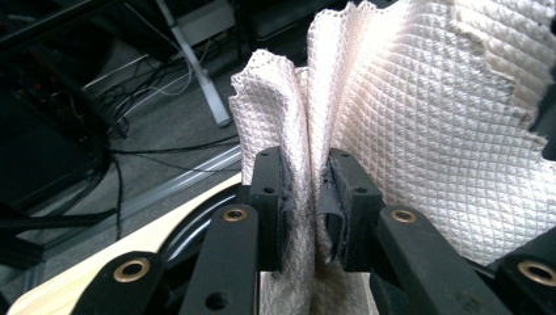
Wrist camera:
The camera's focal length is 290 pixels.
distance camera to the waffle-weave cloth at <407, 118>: 12.2 centimeters
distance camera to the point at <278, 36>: 106.5 centimeters
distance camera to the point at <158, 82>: 180.2 centimeters
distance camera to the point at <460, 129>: 11.3 centimeters
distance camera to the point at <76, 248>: 119.8 centimeters
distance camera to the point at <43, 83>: 145.1 centimeters
